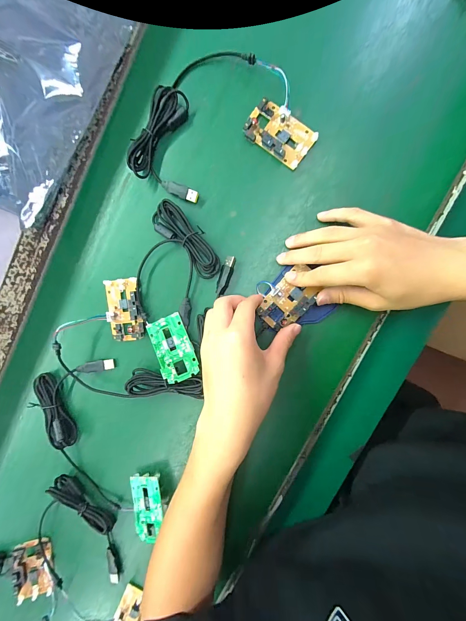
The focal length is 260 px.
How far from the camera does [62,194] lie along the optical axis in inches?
13.42

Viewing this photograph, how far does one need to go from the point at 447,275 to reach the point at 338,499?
0.943ft

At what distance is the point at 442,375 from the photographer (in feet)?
1.912

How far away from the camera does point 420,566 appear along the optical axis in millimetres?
195

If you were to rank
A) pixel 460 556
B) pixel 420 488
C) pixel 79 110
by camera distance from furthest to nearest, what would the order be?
pixel 79 110, pixel 420 488, pixel 460 556

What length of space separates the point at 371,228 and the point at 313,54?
249 mm

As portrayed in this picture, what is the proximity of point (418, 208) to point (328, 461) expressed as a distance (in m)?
0.310

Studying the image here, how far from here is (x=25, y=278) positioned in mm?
352

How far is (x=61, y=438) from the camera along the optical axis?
0.339m

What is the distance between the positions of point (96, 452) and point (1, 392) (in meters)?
0.161

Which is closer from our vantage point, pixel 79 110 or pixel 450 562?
pixel 450 562

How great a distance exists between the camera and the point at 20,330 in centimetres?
36.0

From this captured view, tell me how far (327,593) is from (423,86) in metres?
0.528

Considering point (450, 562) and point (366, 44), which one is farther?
point (366, 44)

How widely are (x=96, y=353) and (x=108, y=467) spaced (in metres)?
0.163

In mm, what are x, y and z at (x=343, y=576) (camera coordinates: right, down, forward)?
(98, 236, 228)

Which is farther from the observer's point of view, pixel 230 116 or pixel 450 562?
pixel 230 116

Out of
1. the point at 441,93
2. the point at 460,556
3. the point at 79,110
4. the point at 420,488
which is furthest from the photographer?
the point at 79,110

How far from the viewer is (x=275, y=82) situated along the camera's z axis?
1.000ft

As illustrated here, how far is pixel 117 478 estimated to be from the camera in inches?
14.25

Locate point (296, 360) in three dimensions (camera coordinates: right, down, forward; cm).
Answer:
(7.8, 6.1, 31.4)

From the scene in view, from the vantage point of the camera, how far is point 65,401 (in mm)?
351

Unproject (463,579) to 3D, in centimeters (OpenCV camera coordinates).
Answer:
(15.4, 17.9, 17.1)
